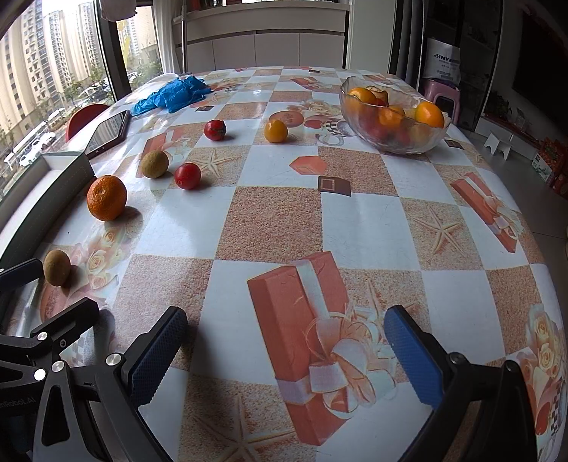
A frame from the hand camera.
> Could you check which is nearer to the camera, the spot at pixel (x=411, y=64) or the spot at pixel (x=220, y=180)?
The spot at pixel (x=220, y=180).
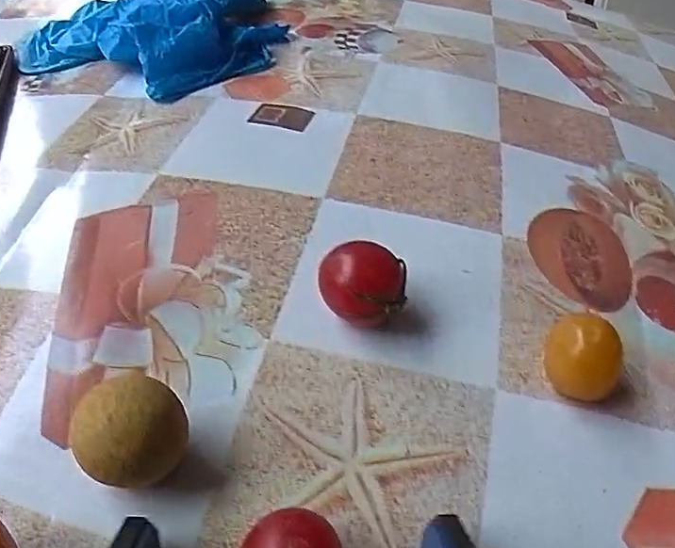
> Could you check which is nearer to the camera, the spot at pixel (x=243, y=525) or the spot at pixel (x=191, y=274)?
The spot at pixel (x=243, y=525).
